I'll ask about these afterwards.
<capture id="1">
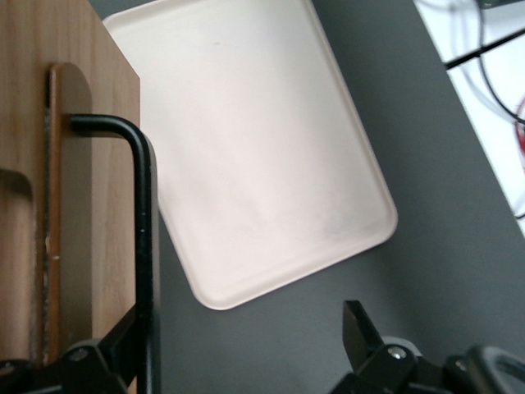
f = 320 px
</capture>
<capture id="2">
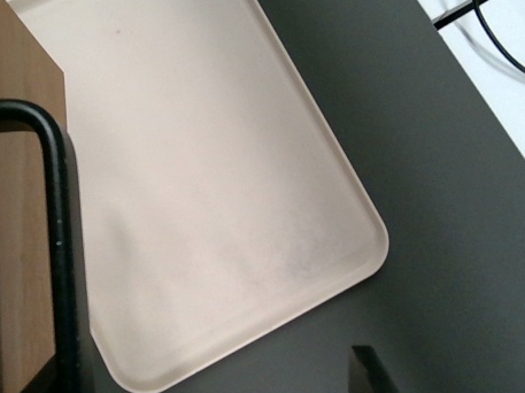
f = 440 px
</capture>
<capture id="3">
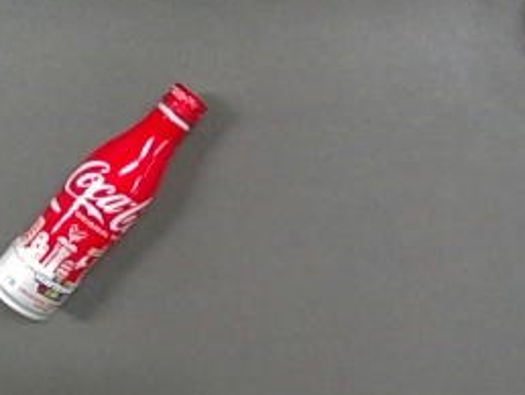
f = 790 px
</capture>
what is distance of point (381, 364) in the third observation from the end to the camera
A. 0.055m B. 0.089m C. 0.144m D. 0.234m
B
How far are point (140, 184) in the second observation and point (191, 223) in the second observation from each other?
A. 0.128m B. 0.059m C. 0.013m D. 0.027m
B
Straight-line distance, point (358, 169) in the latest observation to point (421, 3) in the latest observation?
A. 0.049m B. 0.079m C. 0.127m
C
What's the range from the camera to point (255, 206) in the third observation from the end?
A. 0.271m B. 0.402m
B
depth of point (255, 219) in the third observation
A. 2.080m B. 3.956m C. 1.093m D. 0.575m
D
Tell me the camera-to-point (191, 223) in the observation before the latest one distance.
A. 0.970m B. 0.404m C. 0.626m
B
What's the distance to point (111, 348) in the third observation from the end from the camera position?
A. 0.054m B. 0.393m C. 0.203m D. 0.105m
D
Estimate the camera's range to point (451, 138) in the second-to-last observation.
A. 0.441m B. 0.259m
A
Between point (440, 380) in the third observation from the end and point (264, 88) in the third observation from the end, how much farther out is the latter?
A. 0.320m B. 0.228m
A
